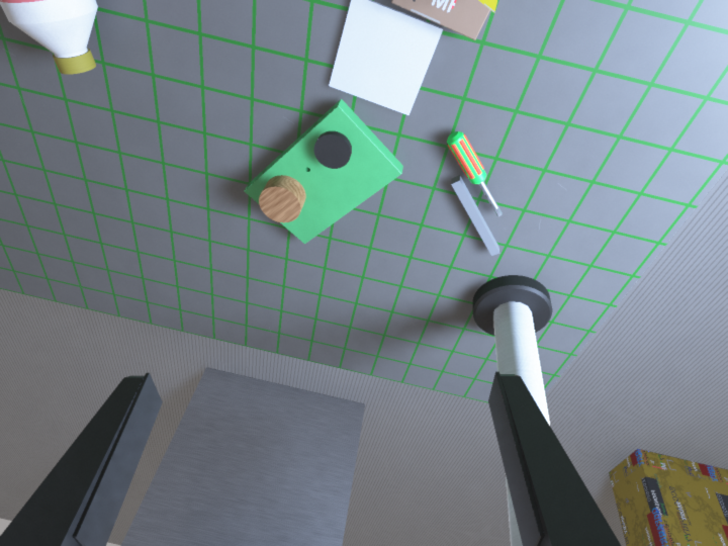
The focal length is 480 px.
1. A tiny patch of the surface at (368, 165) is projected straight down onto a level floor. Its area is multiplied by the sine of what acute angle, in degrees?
Approximately 90°.
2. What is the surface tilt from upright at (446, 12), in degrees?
Approximately 90°.
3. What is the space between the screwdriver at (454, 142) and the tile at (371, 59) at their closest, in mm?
Approximately 41 mm.
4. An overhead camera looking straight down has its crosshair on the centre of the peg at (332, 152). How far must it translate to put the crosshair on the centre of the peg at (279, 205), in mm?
Approximately 77 mm.
